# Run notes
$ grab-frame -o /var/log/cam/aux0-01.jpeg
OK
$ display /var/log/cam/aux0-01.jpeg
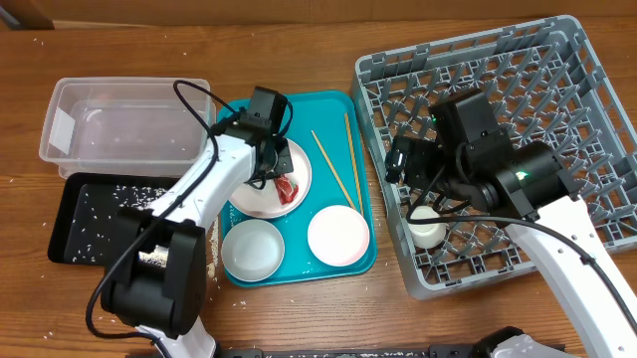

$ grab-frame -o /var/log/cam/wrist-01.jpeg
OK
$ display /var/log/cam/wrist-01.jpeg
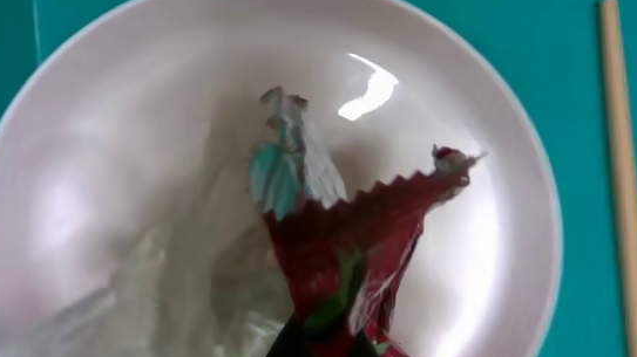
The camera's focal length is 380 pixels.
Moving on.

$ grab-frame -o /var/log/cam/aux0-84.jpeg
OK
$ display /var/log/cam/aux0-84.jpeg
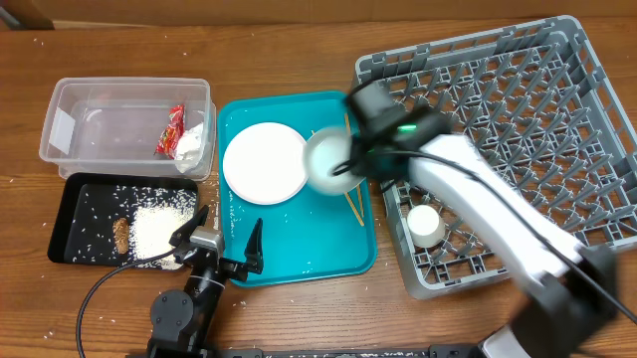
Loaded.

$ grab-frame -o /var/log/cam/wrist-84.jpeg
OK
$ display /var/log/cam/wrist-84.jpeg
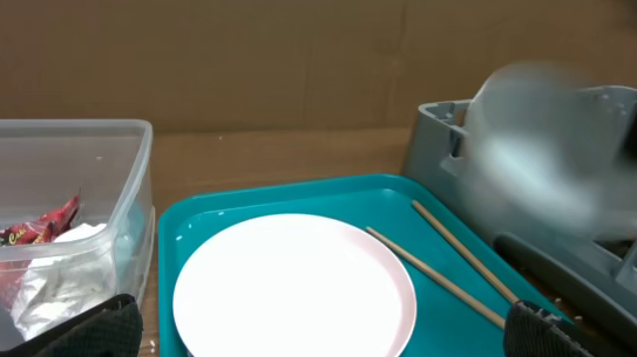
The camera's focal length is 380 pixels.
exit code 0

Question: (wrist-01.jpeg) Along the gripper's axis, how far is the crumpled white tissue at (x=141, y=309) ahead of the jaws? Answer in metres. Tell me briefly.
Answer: That'd be 0.028 m.

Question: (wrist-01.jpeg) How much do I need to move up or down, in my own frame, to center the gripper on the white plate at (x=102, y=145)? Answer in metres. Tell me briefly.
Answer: Around 0.028 m up, I think.

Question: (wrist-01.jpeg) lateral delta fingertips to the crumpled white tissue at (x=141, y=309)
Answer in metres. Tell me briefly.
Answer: About 0.064 m to the left, I think.

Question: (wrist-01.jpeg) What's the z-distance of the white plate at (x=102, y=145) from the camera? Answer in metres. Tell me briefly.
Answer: Around 0.124 m.

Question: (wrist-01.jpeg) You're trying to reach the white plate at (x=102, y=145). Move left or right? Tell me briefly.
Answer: left

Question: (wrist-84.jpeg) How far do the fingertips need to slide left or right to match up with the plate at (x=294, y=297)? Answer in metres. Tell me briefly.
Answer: 0.025 m to the left, roughly.

